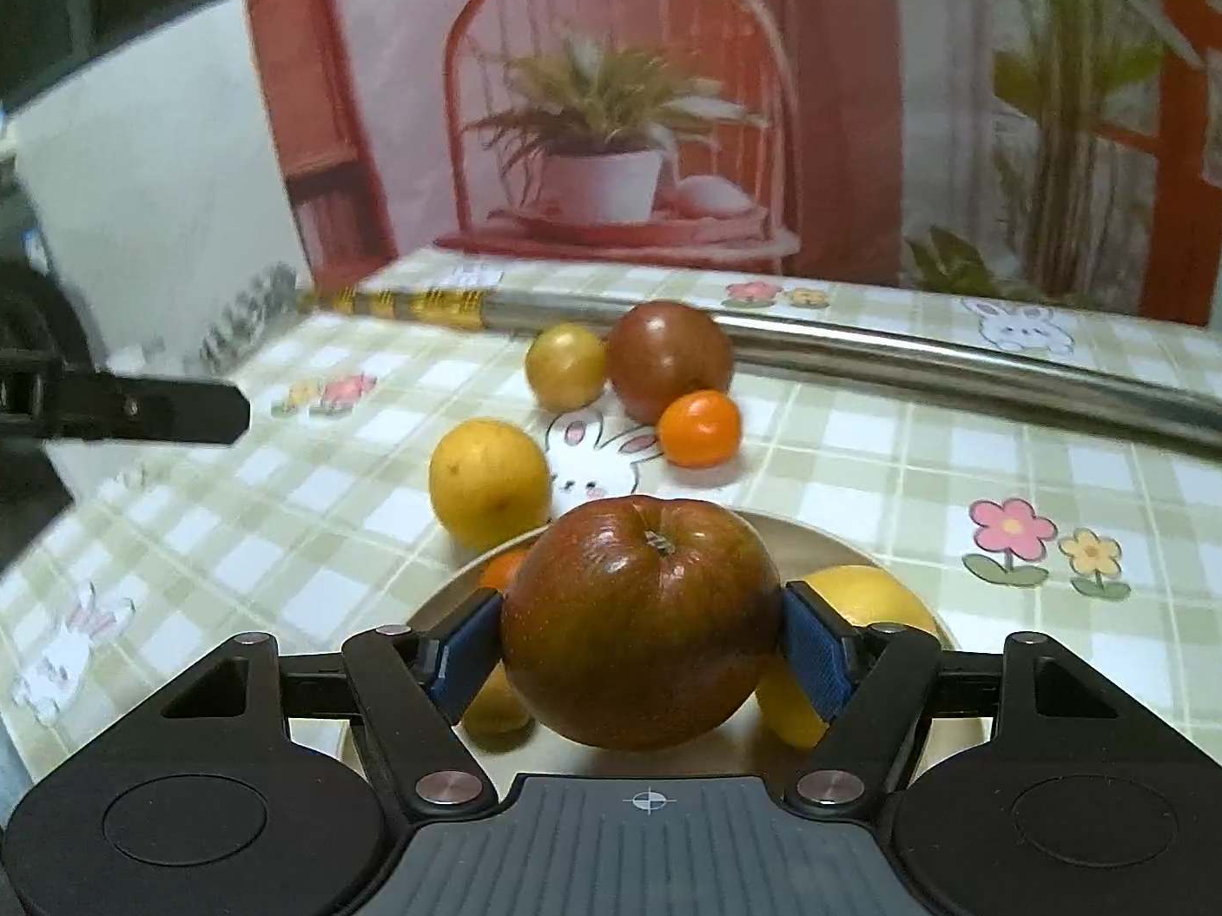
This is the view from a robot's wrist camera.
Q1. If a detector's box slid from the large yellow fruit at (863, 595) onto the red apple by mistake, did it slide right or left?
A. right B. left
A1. B

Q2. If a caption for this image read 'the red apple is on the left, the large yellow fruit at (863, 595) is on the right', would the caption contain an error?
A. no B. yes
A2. A

